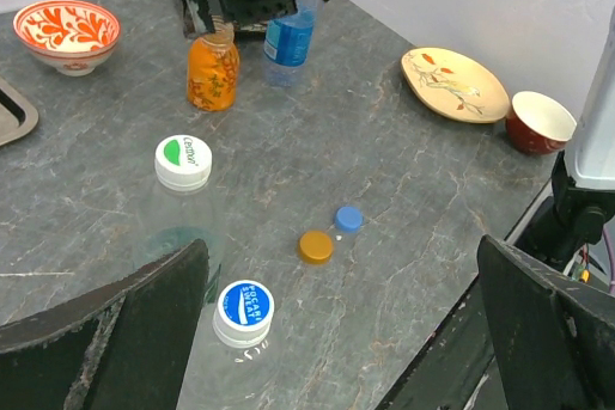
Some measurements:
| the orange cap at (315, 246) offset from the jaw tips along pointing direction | 8.1 in. |
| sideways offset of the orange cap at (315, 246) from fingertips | Left by 1.4 in. |
